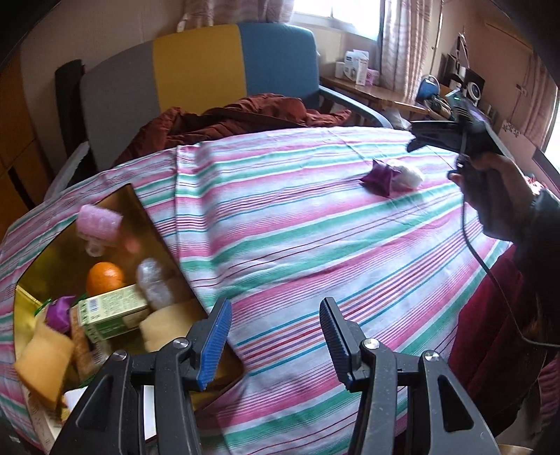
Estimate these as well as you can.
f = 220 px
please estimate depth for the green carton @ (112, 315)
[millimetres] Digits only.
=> 139
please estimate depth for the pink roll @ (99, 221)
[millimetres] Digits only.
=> 201
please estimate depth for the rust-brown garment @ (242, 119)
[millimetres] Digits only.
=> 496
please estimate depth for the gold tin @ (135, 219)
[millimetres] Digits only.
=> 266
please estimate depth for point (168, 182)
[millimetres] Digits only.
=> 317
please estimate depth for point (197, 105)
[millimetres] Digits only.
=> 735
